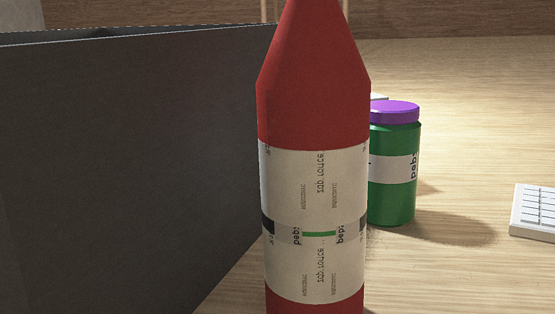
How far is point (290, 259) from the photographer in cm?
29.3

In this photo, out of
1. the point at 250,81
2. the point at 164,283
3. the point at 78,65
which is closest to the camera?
the point at 78,65

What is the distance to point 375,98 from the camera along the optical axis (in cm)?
55.1

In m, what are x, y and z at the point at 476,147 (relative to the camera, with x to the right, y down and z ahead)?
(0.345, -0.016, 0.754)

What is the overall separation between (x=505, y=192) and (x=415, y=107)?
0.700 ft

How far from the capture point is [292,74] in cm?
25.7

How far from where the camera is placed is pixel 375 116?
449mm

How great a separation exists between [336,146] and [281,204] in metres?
0.05

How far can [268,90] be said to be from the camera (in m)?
0.27

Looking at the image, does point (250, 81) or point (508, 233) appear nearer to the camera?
point (250, 81)

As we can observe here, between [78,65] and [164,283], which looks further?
[164,283]

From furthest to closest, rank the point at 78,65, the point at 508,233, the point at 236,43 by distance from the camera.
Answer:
the point at 508,233 → the point at 236,43 → the point at 78,65

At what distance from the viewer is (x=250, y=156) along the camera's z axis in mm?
435

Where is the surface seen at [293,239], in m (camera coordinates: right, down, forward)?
(0.011, 0.054, 0.286)

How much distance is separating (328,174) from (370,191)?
218 mm

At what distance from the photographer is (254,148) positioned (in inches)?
17.39

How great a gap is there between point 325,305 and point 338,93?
146mm

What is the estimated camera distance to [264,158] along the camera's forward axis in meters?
0.29

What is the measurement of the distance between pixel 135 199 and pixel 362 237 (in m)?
0.15

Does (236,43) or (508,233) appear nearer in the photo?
(236,43)

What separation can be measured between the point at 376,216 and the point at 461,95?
862 mm

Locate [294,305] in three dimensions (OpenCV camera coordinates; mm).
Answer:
(12, 103, 303)

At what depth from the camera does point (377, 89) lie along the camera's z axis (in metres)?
1.35
